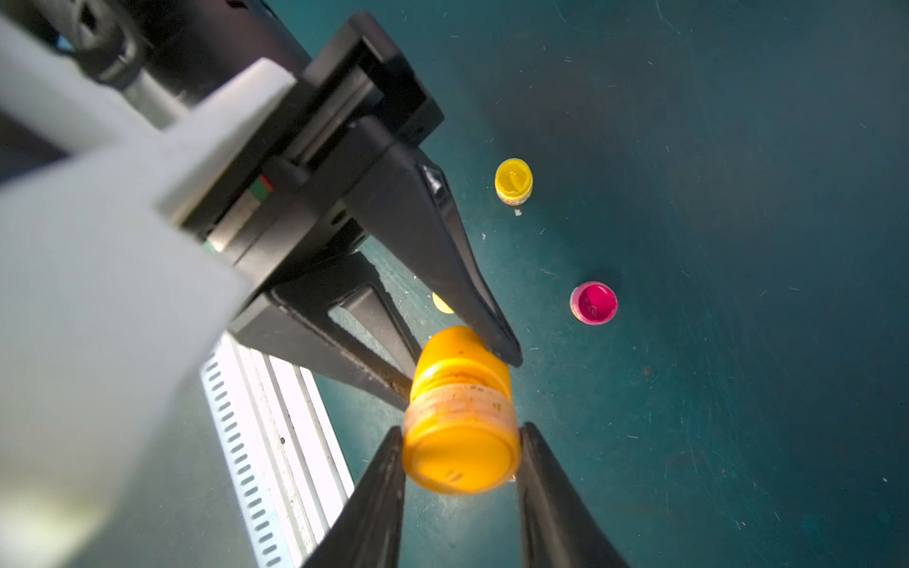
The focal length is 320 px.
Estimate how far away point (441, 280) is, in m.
0.10
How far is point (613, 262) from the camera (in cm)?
28.2
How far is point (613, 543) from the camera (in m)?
0.26
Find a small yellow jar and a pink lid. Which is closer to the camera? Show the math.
Small yellow jar: pixel (462, 442), depth ≈ 8.5 cm
Pink lid: pixel (594, 302), depth ≈ 26.8 cm
Depths: 8.5 < 26.8
Closer to the camera: small yellow jar
